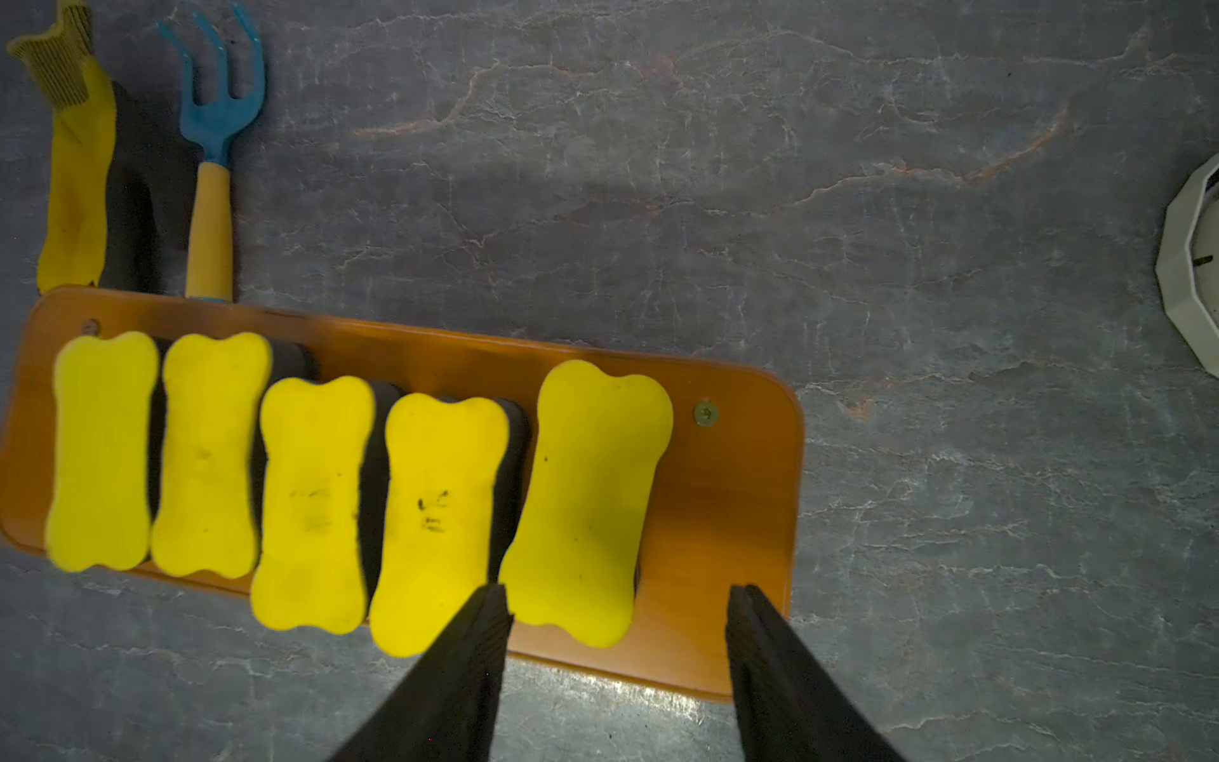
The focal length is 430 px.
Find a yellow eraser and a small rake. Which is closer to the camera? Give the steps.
Yellow eraser: pixel (603, 416), depth ≈ 12.3 cm
Small rake: pixel (213, 120), depth ≈ 33.2 cm
Comparison: 12.3 < 33.2
Answer: yellow eraser
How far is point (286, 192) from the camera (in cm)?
32.7
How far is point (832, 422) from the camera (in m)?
0.27
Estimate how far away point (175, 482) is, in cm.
13.5
